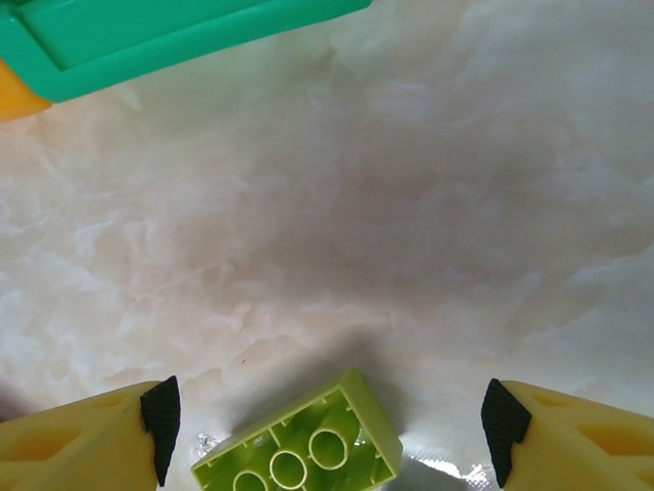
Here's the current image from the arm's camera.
Prompt: How far off is the lime green brick at pixel x=307, y=455 from the hand's fingertips? (Unit: mm) No need to be exact.
Response: approximately 47 mm

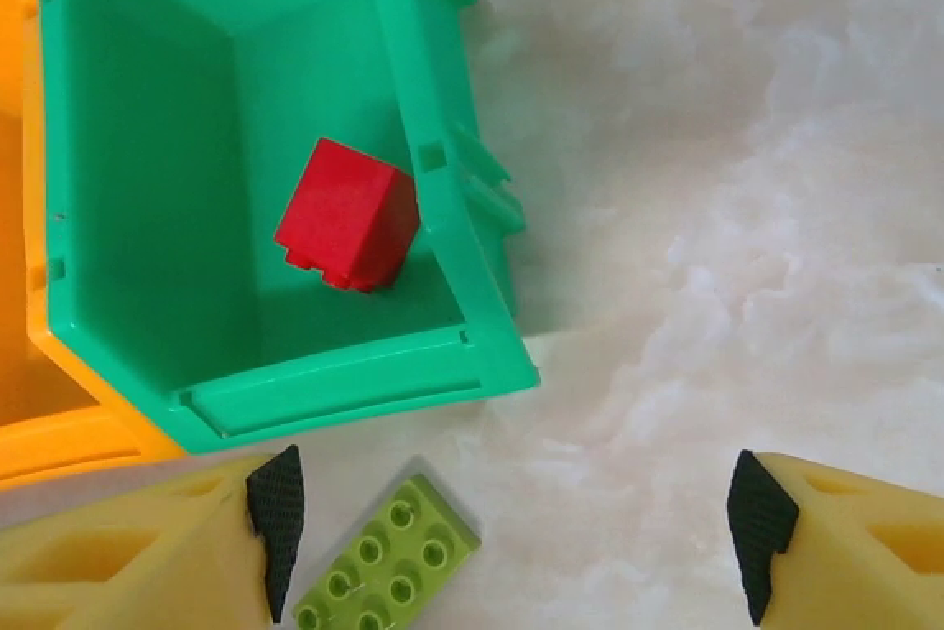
Prompt: How far off is the green container at pixel x=461, y=236 from the hand's fingertips? (Unit: mm) No need to be exact.
Response: approximately 69 mm

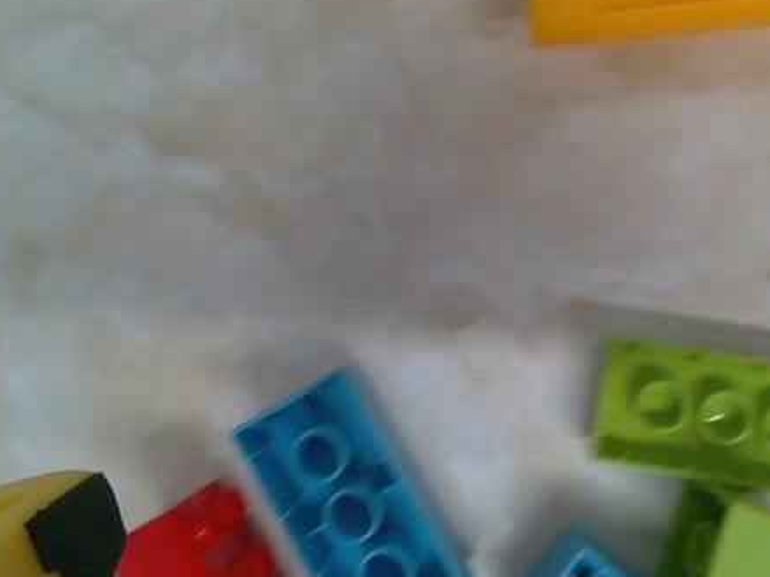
Prompt: How far off is the blue studded plastic brick at pixel x=353, y=532 from the hand's fingertips? (Unit: mm) No need to be exact.
Response: approximately 80 mm

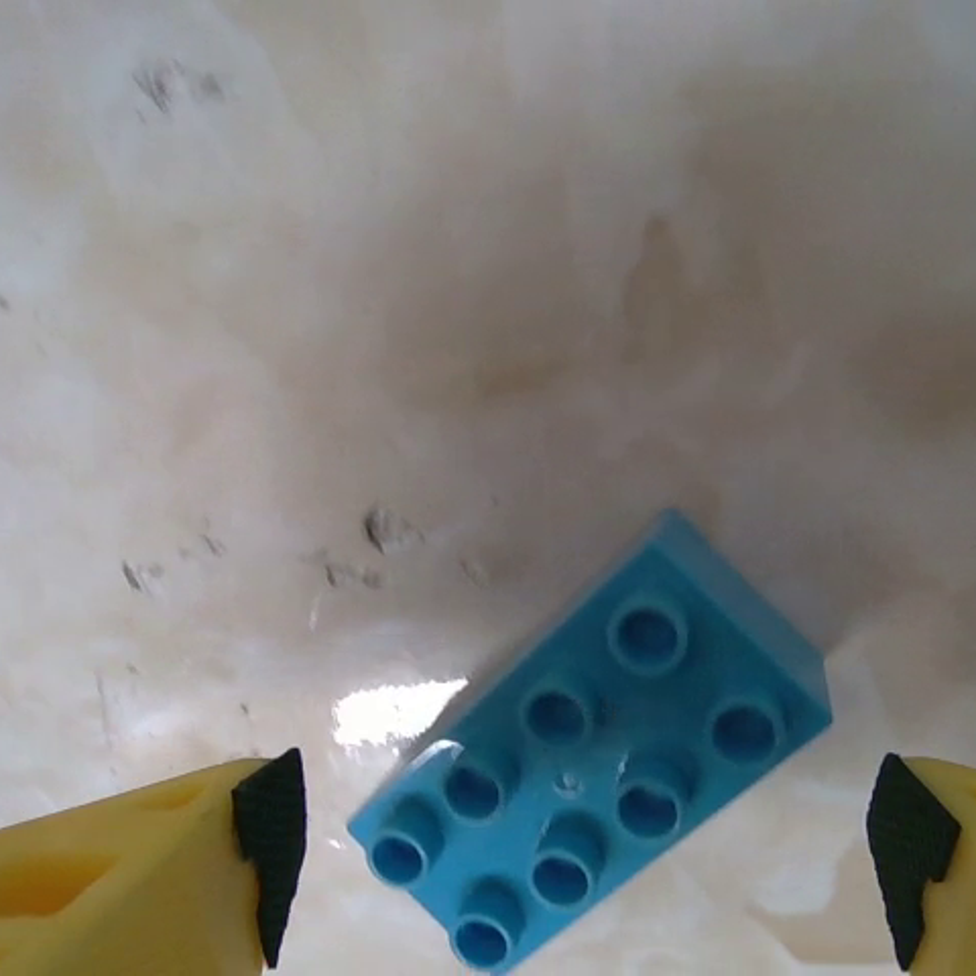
Prompt: How far off is the blue lego at pixel x=600, y=743 from the hand's fingertips? (Unit: mm) No need to be exact.
Response: approximately 10 mm

